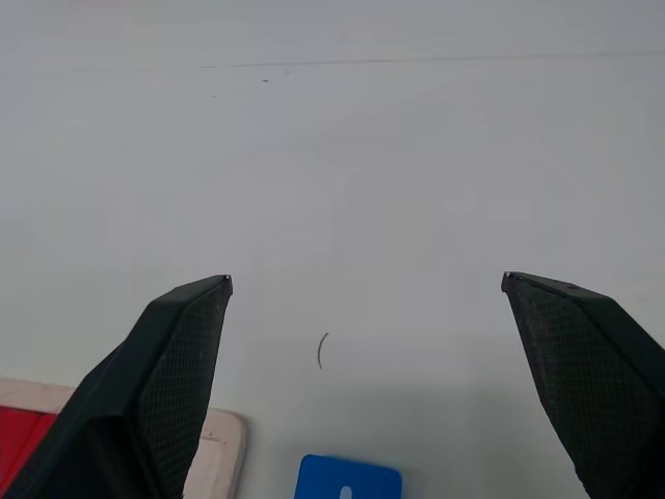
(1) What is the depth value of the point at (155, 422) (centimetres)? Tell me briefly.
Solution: The depth of the point at (155, 422) is 6.2cm.
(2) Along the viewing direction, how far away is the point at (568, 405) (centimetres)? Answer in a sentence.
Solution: The distance from the camera to the point at (568, 405) is 7.6cm.
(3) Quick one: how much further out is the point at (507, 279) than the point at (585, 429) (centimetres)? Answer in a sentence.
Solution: Seen from the camera, the point at (507, 279) lies further off than the point at (585, 429) by about 3.0cm.
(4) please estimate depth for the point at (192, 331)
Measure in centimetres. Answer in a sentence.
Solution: In this image, the depth of the point at (192, 331) is roughly 7.7cm.
